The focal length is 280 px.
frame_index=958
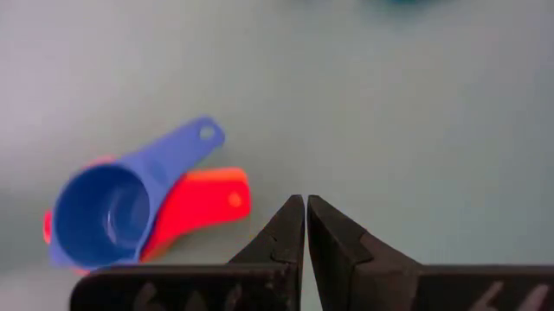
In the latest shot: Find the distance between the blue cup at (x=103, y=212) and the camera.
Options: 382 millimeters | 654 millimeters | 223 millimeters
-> 223 millimeters
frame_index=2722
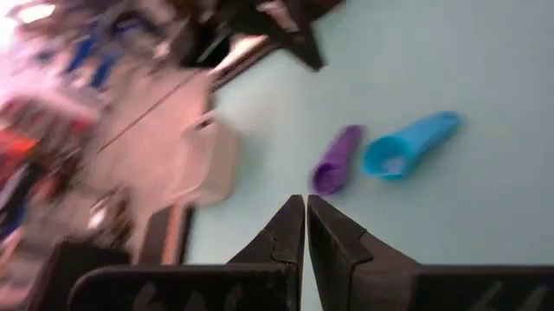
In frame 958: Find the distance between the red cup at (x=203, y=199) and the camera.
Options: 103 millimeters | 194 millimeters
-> 194 millimeters
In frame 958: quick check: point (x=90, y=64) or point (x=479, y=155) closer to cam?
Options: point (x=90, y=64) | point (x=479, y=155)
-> point (x=479, y=155)
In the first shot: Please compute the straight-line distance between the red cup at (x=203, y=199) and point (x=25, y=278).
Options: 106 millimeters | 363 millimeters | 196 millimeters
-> 196 millimeters
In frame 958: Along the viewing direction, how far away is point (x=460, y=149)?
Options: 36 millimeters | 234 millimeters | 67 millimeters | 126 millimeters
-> 234 millimeters
